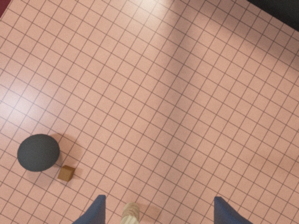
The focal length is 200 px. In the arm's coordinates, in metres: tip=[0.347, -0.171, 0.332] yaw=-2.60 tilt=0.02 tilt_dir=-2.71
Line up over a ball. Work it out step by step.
Ball: at (38, 152)
Spot straight below the gripper: (148, 147)
Offset right in the picture ≈ -0.181 m
Offset up in the picture ≈ -0.001 m
Picture right, in the arm's axes = (cos(yaw), sin(yaw)) = (cos(-2.60), sin(-2.60)) = (-0.857, -0.516)
Picture up, in the arm's axes = (-sin(yaw), cos(yaw)) = (0.516, -0.857)
Move = offset right * picture right + offset up * picture up = -0.181 * (-0.857, -0.516) + (-0.001) * (0.516, -0.857) = (0.155, 0.094) m
Goal = tip + move = (0.347, -0.171) + (0.155, 0.094) = (0.502, -0.077) m
Distance to move = sqrt(0.155^2 + 0.094^2) = 0.181 m
Lined up before moving (within 0.02 m)? 0.181 >= 0.02, so no
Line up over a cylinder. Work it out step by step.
Cylinder: at (130, 214)
Spot straight below the gripper: (148, 147)
Offset right in the picture ≈ -0.030 m
Offset up in the picture ≈ -0.108 m
Picture right, in the arm's axes = (cos(yaw), sin(yaw)) = (cos(-2.60), sin(-2.60)) = (-0.857, -0.516)
Picture up, in the arm's axes = (-sin(yaw), cos(yaw)) = (0.516, -0.857)
Move = offset right * picture right + offset up * picture up = -0.030 * (-0.857, -0.516) + (-0.108) * (0.516, -0.857) = (-0.030, 0.108) m
Goal = tip + move = (0.347, -0.171) + (-0.030, 0.108) = (0.317, -0.063) m
Distance to move = sqrt((-0.030)^2 + 0.108^2) = 0.112 m
Lined up before moving (within 0.02 m)? 0.112 >= 0.02, so no
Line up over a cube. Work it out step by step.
Cube: at (66, 173)
Spot straight below the gripper: (148, 147)
Offset right in the picture ≈ -0.151 m
Offset up in the picture ≈ -0.047 m
Picture right, in the arm's axes = (cos(yaw), sin(yaw)) = (cos(-2.60), sin(-2.60)) = (-0.857, -0.516)
Picture up, in the arm's axes = (-sin(yaw), cos(yaw)) = (0.516, -0.857)
Move = offset right * picture right + offset up * picture up = -0.151 * (-0.857, -0.516) + (-0.047) * (0.516, -0.857) = (0.105, 0.118) m
Goal = tip + move = (0.347, -0.171) + (0.105, 0.118) = (0.452, -0.053) m
Distance to move = sqrt(0.105^2 + 0.118^2) = 0.158 m
Lined up before moving (within 0.02 m)? 0.158 >= 0.02, so no
